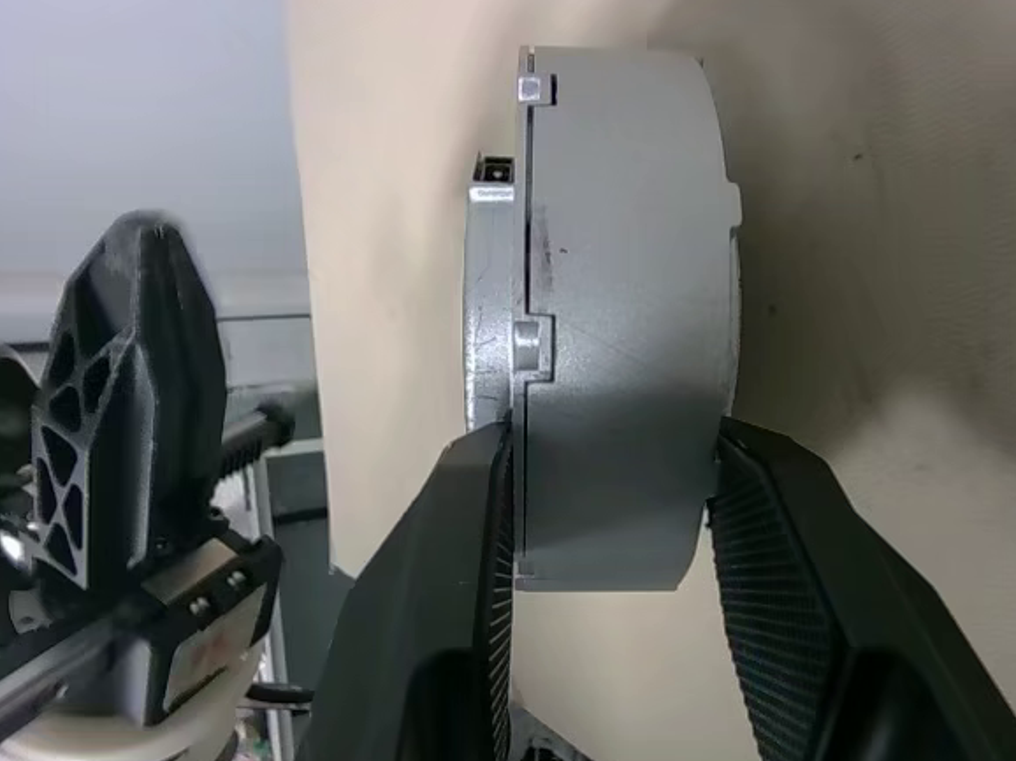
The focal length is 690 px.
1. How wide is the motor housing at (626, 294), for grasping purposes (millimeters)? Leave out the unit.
35
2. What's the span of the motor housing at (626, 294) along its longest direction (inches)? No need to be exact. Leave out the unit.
3
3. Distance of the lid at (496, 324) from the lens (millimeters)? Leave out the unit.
91
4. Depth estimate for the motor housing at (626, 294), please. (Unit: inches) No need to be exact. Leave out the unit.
3
